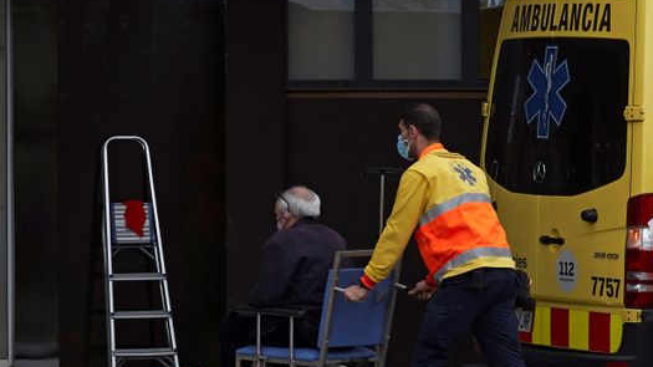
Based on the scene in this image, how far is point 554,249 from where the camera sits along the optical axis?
17382 millimetres

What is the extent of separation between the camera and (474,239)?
15.9 meters

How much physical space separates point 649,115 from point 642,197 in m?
0.41

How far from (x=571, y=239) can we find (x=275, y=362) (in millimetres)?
1712

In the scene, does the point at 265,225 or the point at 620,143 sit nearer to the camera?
the point at 620,143

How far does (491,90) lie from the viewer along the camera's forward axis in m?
18.7

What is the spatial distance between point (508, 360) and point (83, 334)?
6463 millimetres

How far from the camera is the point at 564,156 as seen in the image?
1749cm

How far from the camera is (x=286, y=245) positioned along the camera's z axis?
16790mm

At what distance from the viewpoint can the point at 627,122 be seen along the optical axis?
55.0 ft

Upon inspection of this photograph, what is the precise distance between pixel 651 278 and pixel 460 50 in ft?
20.7

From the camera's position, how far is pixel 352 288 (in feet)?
51.8

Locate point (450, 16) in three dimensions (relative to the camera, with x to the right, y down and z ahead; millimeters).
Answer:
(831, -1113, 22720)

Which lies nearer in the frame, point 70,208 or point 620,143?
point 620,143

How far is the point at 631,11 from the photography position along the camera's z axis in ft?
55.3

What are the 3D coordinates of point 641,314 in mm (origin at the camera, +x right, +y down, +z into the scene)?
(1534, 637, 16583)

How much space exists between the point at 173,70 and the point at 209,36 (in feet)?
1.08

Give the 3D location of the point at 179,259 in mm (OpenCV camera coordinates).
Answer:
(-964, 498, 22397)

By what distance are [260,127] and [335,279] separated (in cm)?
623

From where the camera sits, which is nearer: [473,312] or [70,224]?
[473,312]

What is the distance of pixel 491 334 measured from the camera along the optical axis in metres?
16.1
